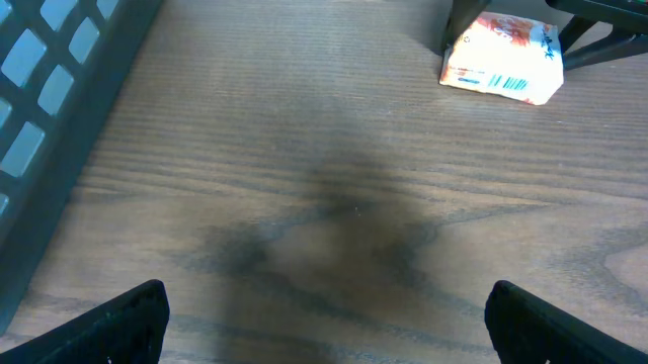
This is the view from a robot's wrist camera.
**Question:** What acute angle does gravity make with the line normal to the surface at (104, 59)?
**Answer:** ~77°.

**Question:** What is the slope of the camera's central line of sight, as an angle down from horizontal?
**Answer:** ~66°.

